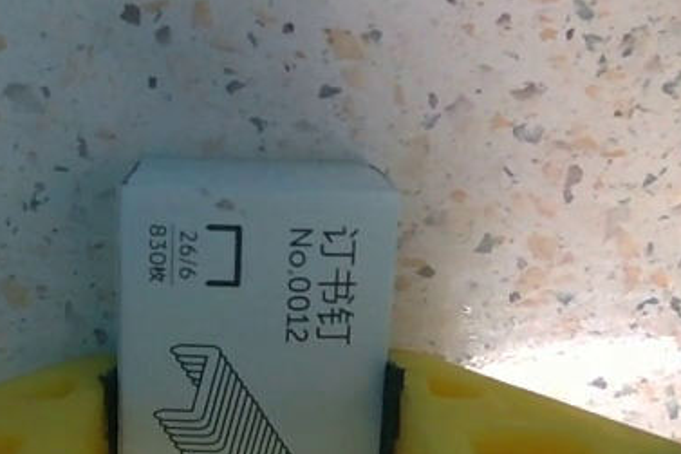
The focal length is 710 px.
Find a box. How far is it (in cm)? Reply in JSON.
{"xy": [257, 264], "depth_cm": 8.0}
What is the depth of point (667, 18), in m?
0.09
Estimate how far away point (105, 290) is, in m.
0.09
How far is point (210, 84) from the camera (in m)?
0.09
